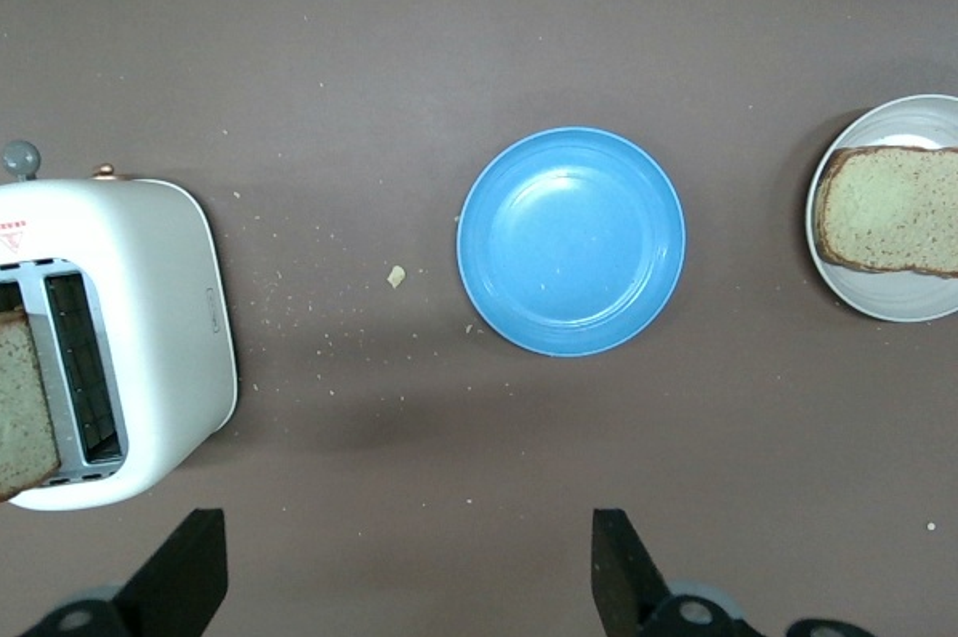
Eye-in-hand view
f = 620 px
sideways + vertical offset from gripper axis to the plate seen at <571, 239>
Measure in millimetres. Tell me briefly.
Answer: Approximately 116 mm right and 70 mm up.
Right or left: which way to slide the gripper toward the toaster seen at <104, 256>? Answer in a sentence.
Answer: Pretty sure it's left.
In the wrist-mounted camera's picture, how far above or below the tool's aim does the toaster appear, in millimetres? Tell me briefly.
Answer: 61 mm up in the wrist view.
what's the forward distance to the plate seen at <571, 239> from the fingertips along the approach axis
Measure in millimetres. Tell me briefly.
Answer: Around 393 mm to go.
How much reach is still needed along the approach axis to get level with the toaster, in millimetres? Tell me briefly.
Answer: The toaster: 236 mm.
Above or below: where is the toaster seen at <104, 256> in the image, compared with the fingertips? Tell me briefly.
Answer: In the image, the toaster seen at <104, 256> is above the fingertips.
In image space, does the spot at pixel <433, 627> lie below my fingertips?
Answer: Yes.
